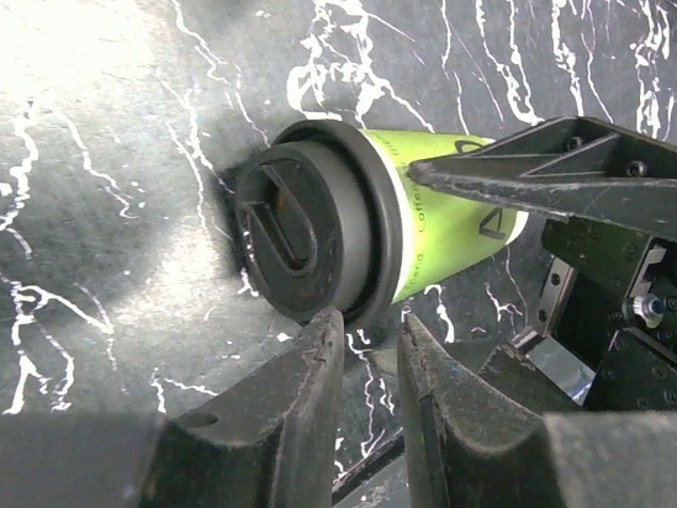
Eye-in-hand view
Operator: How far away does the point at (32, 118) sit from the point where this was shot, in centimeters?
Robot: approx. 20.9 centimeters
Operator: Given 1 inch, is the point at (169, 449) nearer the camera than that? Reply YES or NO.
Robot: NO
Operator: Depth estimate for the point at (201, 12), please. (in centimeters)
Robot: approx. 23.1 centimeters
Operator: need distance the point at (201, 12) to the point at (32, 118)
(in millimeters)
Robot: approx. 81 millimeters
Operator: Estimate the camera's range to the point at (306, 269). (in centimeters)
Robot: approx. 20.7 centimeters
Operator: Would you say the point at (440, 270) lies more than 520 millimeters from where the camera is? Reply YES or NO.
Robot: NO
